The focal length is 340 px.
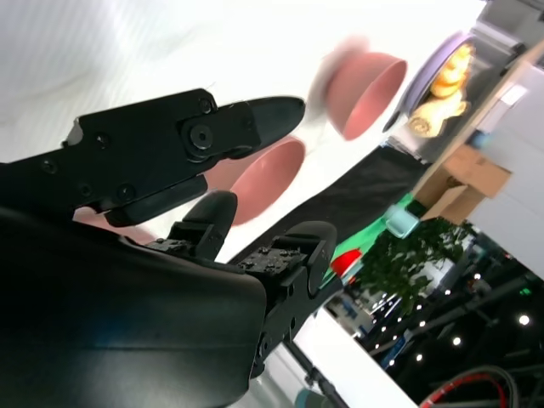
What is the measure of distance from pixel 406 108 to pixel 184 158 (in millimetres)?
713

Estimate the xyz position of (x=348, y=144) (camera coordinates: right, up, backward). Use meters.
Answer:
(0.153, 0.127, -0.697)

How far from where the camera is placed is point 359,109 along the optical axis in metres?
0.472

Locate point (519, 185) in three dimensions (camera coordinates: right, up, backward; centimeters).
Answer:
(143.8, 12.0, -194.2)

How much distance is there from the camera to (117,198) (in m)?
0.075

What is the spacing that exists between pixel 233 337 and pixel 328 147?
570 millimetres

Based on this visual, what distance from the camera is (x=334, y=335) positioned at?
207.7 cm

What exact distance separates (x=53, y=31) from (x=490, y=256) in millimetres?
5539

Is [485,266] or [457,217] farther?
[485,266]

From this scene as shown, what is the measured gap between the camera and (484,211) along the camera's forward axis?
2180 mm

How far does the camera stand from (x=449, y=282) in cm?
499.6

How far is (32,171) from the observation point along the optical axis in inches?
2.43

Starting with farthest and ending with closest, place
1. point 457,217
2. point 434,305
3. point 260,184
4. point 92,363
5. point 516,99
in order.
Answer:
point 434,305
point 457,217
point 516,99
point 260,184
point 92,363

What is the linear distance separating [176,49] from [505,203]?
2.361m

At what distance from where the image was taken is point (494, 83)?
64.41 inches

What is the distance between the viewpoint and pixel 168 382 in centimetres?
6.5

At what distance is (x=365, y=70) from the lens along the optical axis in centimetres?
38.1

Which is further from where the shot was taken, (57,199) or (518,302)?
(518,302)

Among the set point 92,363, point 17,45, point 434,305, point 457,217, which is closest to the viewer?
point 92,363

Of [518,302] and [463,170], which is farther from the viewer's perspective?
[518,302]

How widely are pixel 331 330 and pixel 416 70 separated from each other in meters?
1.768

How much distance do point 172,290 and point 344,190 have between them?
0.972 m

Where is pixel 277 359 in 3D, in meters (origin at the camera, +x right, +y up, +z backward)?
(0.020, -0.953, -2.082)
